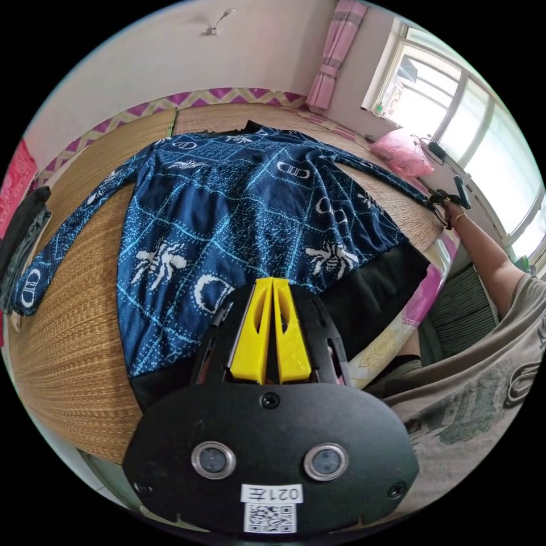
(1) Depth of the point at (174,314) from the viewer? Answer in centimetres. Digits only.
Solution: 15.0
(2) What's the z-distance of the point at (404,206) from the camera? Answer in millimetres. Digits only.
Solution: 421
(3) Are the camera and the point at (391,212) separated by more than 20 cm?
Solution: Yes.
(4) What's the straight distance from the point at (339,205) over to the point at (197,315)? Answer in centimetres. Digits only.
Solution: 32.2
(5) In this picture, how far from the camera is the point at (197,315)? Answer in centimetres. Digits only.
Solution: 15.6
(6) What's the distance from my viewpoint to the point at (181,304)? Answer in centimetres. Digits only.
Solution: 15.7
